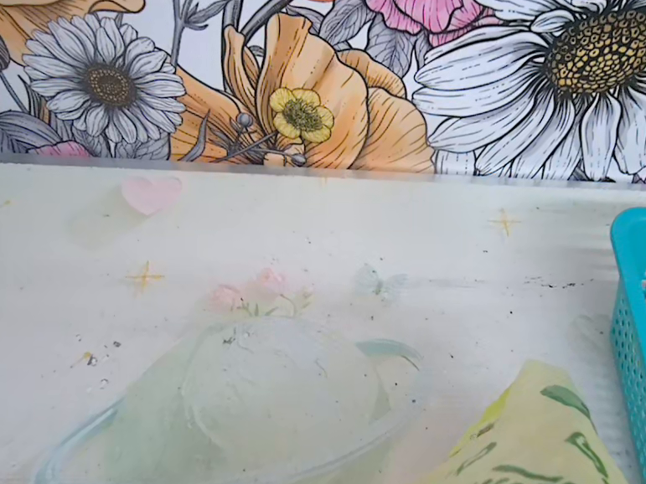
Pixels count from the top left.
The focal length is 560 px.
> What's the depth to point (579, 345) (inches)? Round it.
Around 18in.
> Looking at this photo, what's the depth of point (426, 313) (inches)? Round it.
Close to 19in.
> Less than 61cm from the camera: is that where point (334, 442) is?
Yes.
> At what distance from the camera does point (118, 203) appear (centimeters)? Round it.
It's roughly 57cm from the lens.
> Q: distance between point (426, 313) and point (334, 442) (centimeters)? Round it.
13cm or so.
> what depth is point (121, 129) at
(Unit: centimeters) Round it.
It's about 62cm away.
